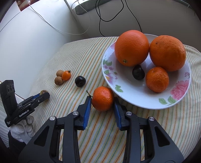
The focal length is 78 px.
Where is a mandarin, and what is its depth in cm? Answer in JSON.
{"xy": [103, 98], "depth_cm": 10.1}
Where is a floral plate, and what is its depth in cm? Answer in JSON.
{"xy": [125, 90], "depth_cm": 10.6}
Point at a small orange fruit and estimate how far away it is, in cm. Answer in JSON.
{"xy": [66, 75], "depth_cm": 19.5}
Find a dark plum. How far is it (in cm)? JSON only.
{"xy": [138, 72], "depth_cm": 11.6}
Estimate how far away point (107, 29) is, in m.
0.423
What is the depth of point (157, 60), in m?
0.091
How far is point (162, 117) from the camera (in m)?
0.080
